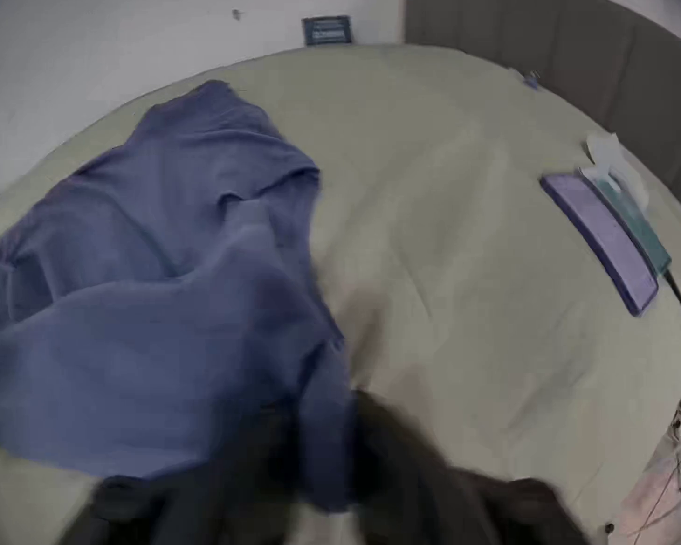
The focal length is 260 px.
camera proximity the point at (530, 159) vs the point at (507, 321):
point at (507, 321)
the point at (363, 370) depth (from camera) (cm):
12
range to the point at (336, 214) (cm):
18
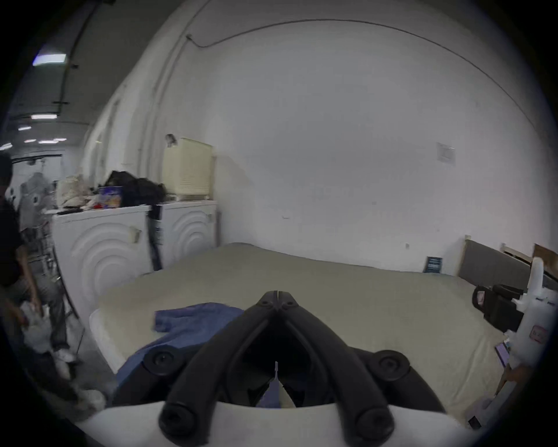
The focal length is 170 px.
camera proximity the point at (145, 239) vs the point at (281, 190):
point at (145, 239)
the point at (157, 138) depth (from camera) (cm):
135
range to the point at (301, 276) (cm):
88
